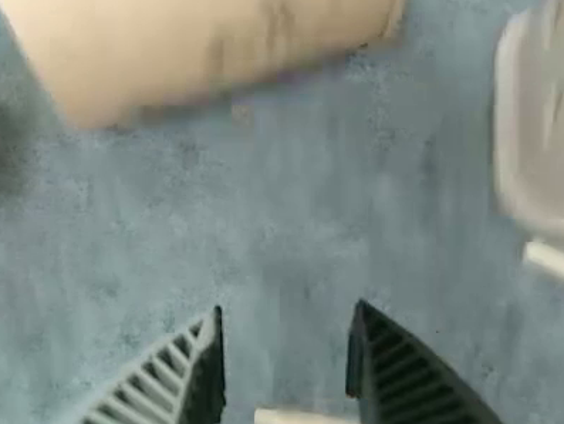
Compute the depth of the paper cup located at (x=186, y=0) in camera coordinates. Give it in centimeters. 15.7 cm
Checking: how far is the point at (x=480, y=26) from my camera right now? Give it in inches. 8.1 in
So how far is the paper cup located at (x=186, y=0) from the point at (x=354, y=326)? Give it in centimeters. 8.7 cm
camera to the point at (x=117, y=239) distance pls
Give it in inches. 7.3 in
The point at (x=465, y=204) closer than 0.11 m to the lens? No
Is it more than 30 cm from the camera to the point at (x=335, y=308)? No
